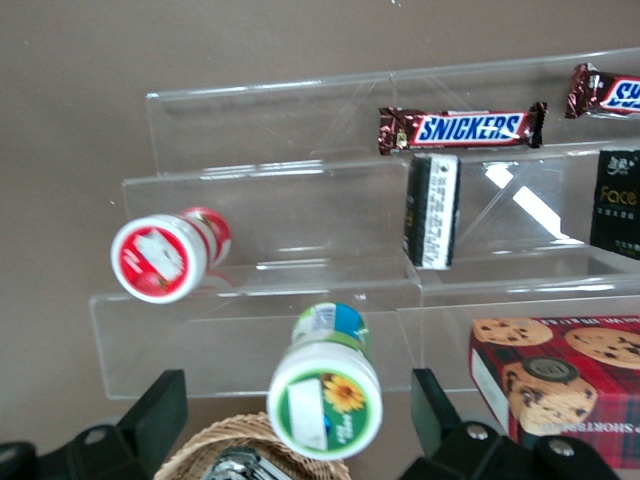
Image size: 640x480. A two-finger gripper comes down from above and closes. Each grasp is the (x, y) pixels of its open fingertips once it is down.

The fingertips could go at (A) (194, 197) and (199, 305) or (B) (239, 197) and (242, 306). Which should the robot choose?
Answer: A

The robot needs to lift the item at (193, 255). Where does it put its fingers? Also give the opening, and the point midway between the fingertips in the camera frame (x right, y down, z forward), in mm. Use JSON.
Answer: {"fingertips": [[149, 200], [200, 301]], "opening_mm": 78, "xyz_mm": [-104, 8, 267]}

